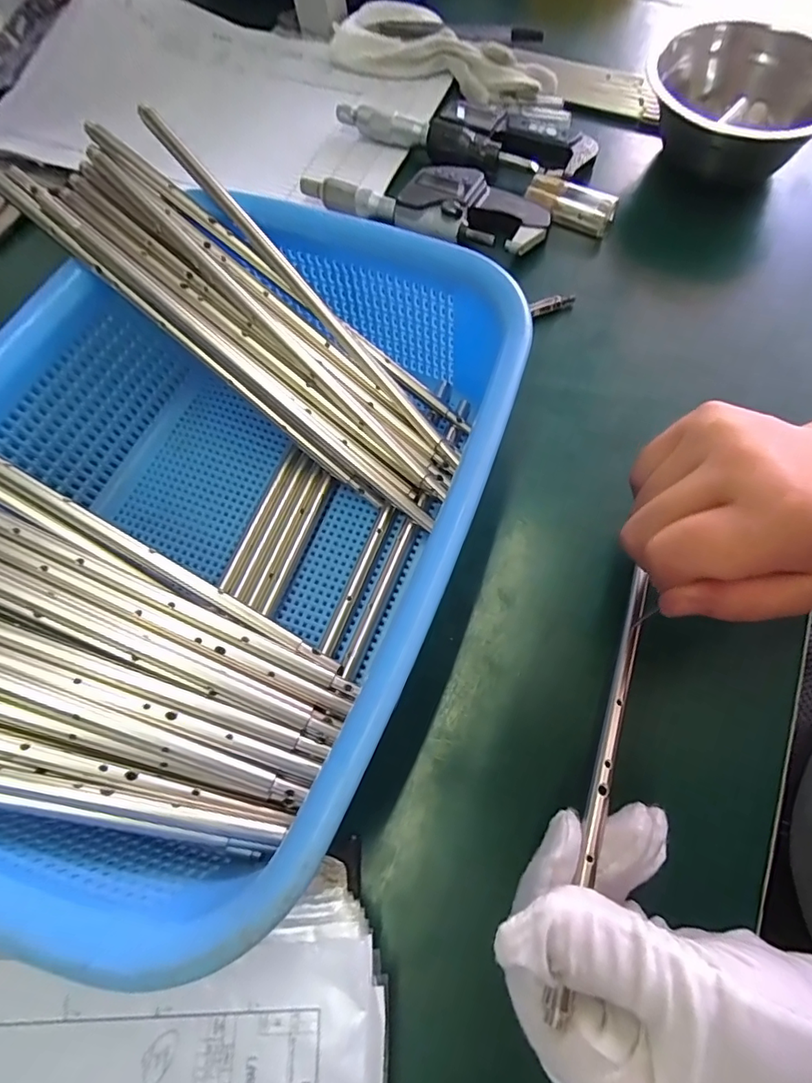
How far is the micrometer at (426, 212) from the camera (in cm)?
32.9
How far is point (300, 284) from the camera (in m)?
0.237
